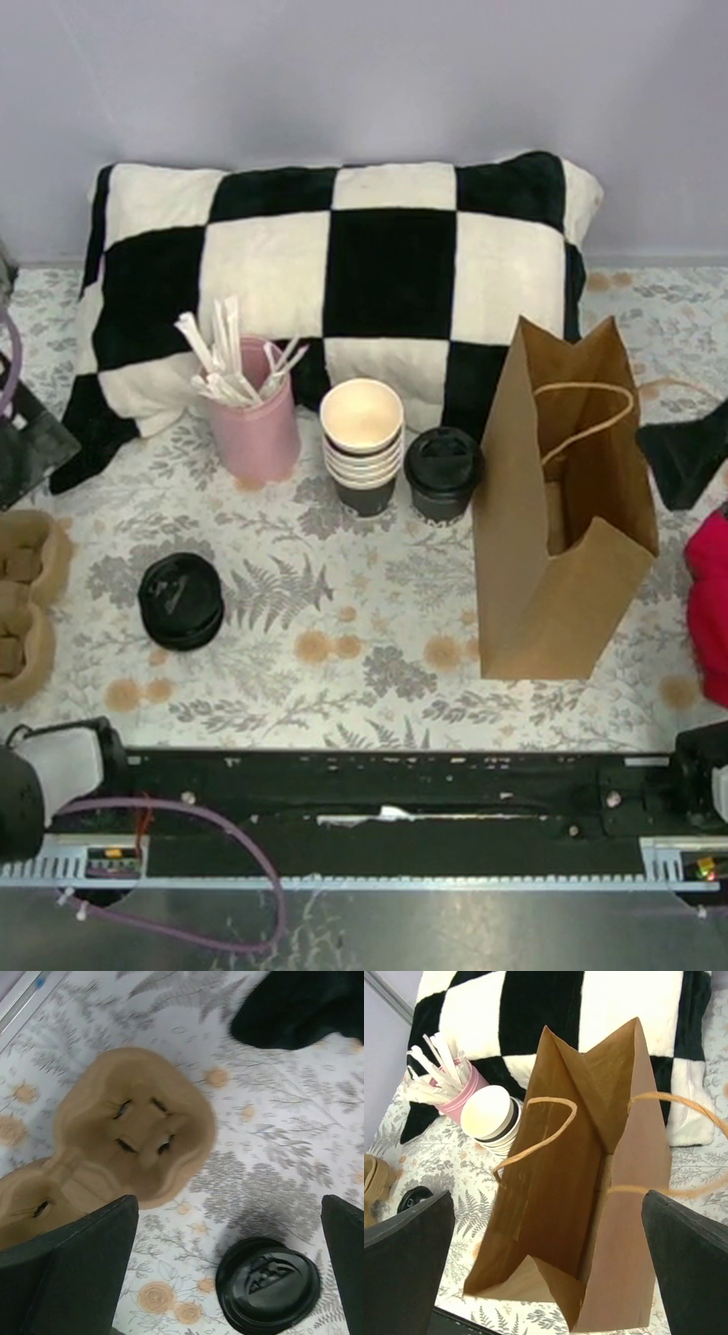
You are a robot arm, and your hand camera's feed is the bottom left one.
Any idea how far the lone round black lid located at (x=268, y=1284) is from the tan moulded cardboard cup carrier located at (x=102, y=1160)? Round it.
roughly 19 centimeters
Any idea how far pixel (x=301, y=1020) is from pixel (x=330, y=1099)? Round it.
roughly 9 centimeters
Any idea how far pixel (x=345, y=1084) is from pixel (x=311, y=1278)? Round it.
roughly 20 centimeters
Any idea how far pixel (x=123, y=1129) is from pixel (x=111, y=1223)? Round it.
roughly 17 centimeters
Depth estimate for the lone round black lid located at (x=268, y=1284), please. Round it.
I'd say 30 centimeters.
